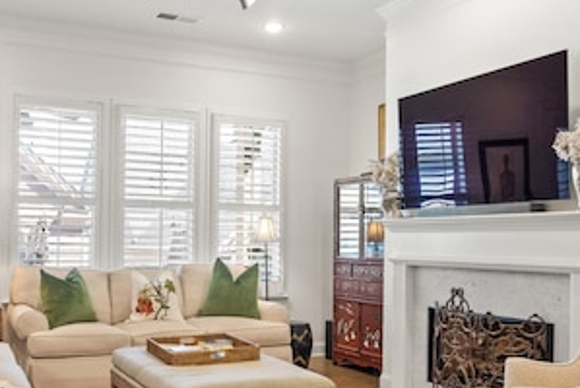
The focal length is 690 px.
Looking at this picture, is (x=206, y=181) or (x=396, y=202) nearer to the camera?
(x=396, y=202)

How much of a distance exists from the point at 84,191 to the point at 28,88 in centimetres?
101

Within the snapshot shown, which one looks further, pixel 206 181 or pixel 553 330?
pixel 206 181

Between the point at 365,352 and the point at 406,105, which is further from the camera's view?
the point at 365,352

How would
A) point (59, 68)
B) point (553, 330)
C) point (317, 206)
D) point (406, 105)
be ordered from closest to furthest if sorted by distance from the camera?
point (553, 330)
point (406, 105)
point (59, 68)
point (317, 206)

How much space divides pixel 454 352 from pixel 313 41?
3298mm

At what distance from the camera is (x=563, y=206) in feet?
13.8

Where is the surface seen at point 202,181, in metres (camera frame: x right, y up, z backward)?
(-0.85, 0.12, -6.67)

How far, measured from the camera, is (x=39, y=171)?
5915 millimetres

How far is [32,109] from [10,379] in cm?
332

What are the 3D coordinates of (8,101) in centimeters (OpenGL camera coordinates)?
(-241, 79, -582)

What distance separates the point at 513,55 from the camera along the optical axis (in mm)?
4581

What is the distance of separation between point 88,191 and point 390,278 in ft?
9.07

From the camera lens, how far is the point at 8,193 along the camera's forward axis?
18.9 feet

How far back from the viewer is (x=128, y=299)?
5748 millimetres

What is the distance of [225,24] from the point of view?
6.12 meters

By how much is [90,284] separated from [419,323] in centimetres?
267

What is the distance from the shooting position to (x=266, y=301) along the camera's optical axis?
6498 millimetres

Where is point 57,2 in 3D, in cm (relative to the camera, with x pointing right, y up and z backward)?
(-186, 152, -551)

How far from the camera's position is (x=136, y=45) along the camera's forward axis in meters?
6.40

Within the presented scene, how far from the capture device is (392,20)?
5.64 m

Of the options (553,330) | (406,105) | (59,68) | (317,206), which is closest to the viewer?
(553,330)

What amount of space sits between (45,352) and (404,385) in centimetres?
264
